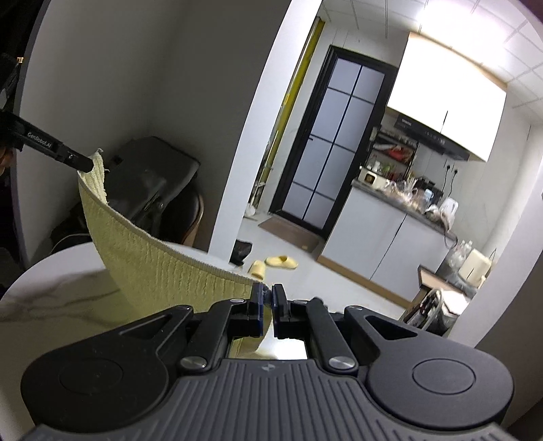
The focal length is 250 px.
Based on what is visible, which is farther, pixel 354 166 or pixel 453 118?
pixel 354 166

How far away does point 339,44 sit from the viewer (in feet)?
6.40

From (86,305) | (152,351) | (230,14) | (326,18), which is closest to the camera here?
(152,351)

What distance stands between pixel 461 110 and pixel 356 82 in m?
1.07

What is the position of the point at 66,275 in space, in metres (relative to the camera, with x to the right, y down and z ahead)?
(-0.364, 0.083, 0.339)

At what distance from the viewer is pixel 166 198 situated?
779mm

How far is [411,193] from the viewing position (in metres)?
1.82

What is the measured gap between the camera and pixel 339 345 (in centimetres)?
6.3

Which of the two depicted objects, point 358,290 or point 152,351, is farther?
point 358,290

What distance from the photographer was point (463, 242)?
1798 mm

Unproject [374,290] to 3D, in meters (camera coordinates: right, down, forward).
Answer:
(0.914, 0.534, 2.007)

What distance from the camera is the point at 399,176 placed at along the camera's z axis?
6.608 feet

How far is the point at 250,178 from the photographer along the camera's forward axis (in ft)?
3.48

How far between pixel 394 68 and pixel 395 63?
63mm

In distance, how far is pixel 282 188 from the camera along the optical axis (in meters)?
2.67

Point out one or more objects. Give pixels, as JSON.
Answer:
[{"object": "round white marbled table", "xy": [50, 287]}, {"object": "pale yellow ribbed towel", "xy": [159, 268]}]

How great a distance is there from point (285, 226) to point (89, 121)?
2.15 m

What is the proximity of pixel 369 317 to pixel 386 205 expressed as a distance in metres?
1.92
